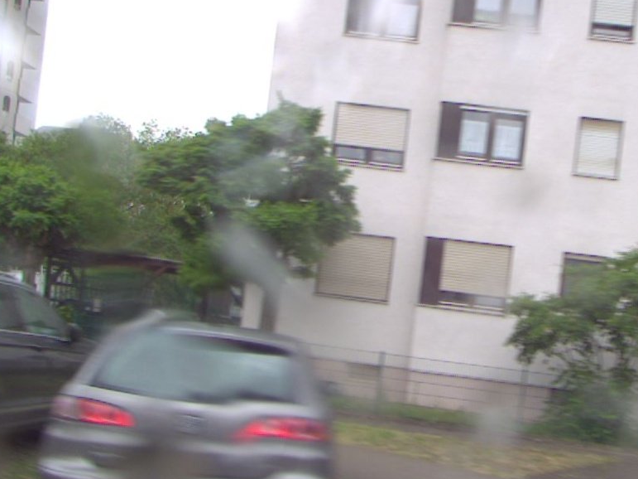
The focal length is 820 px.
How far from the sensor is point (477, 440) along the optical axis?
12589 mm

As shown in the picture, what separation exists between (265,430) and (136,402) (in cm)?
69

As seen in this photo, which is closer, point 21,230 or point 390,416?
point 390,416

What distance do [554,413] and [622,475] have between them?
4.09 metres

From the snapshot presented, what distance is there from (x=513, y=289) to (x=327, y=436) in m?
12.7

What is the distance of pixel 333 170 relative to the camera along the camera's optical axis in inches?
617

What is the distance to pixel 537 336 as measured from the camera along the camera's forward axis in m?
14.2

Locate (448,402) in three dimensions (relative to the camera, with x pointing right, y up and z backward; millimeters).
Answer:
(2709, -3247, -16688)

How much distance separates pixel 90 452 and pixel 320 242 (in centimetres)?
1332

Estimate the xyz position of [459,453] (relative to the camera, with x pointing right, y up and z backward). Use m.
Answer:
(1.89, -2.75, -10.67)

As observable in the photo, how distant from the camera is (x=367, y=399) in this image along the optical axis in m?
16.3

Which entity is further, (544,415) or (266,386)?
(544,415)

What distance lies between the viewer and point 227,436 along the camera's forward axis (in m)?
4.49

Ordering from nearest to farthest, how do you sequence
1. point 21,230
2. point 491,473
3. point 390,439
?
point 491,473, point 390,439, point 21,230

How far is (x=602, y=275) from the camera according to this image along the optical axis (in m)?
14.3

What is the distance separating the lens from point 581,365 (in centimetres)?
1625

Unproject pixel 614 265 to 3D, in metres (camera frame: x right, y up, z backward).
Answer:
(5.22, -0.40, -14.01)

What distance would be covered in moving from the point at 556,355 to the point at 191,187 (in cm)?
708

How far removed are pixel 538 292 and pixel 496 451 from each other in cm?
606

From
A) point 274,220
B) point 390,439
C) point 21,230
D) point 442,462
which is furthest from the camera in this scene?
point 21,230

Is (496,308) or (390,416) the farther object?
(496,308)

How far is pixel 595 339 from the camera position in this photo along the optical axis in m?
15.4

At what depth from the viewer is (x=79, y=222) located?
62.5 feet
